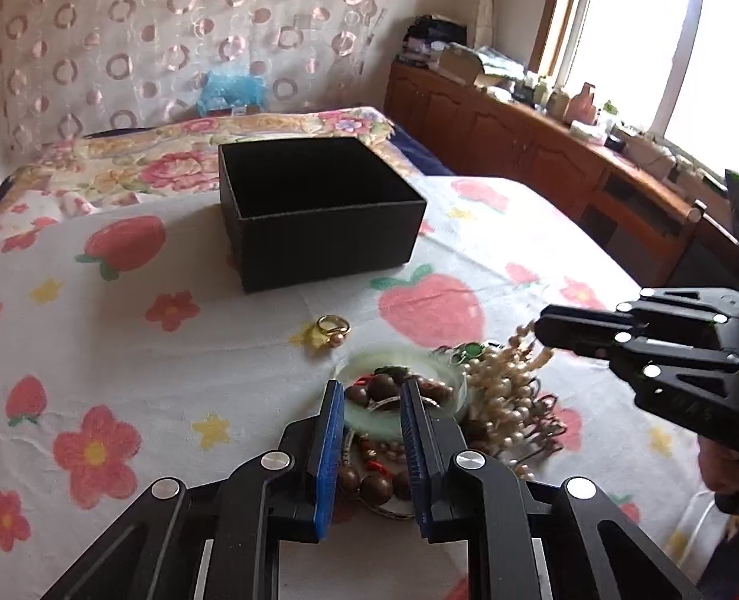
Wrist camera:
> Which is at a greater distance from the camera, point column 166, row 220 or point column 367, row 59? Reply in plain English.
Point column 367, row 59.
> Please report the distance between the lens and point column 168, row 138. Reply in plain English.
1.0 metres or so.
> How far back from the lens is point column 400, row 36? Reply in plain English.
Looks like 1.8 metres.
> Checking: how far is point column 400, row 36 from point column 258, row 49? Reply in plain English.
Somewhere around 0.9 metres.
